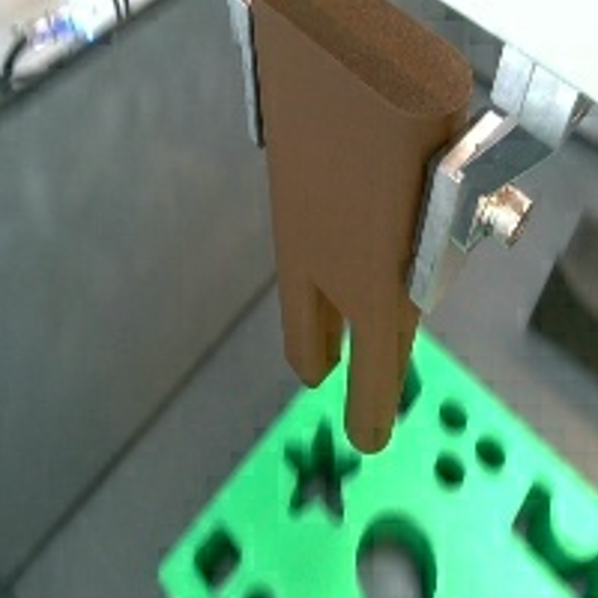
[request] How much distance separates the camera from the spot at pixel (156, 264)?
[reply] 40.8cm
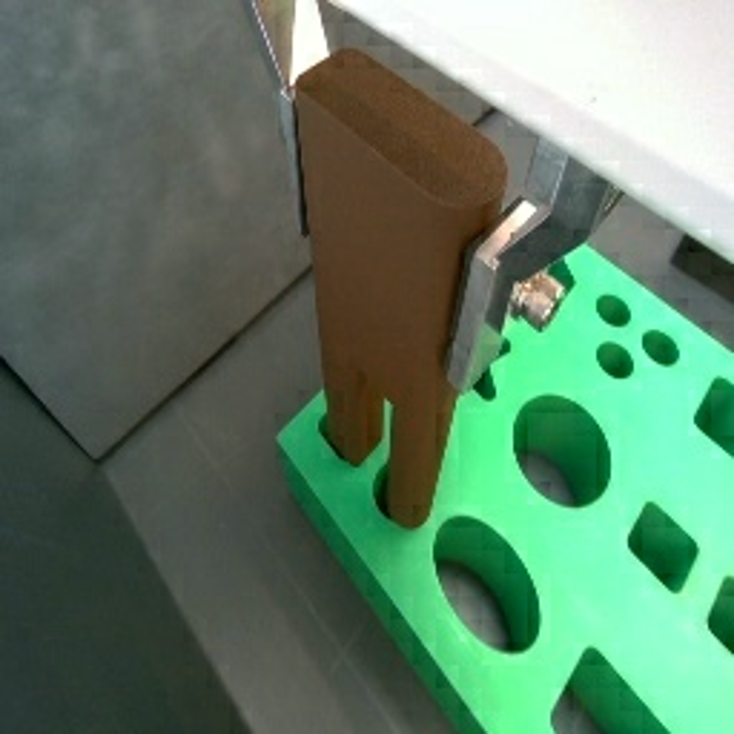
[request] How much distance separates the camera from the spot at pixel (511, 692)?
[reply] 19.1cm
